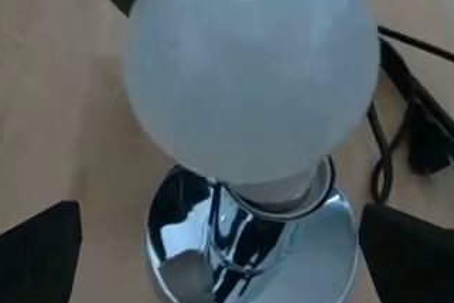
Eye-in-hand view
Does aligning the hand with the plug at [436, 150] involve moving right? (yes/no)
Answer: yes
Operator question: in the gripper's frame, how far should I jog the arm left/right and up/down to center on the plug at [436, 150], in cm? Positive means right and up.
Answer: [12.5, -3.4]
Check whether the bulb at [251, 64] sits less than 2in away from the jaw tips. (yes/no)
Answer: yes
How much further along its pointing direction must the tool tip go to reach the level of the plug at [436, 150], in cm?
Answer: 12.8
